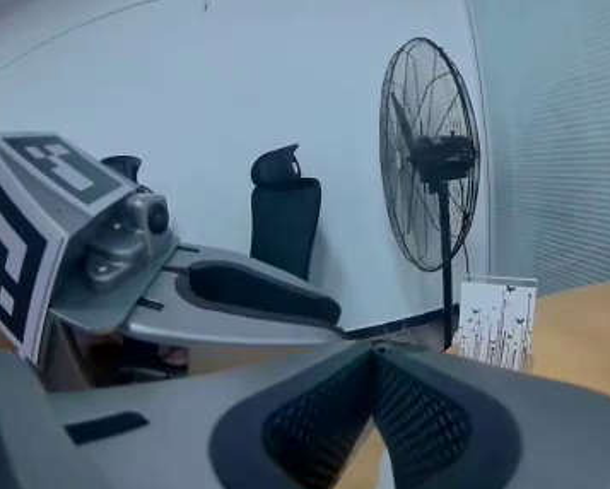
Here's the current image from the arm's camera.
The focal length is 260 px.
**Measured from the camera, is the surface at (429, 50) farther than the surface at (357, 312)?**
No.

**distance from camera to the surface at (390, 48)? Use cm.**
106.7

**Q: distance between the surface at (429, 50) and the surface at (470, 245)? Use cm.**
97.6

**The surface at (438, 341) is how far from the camera? Use cm.**
137.7

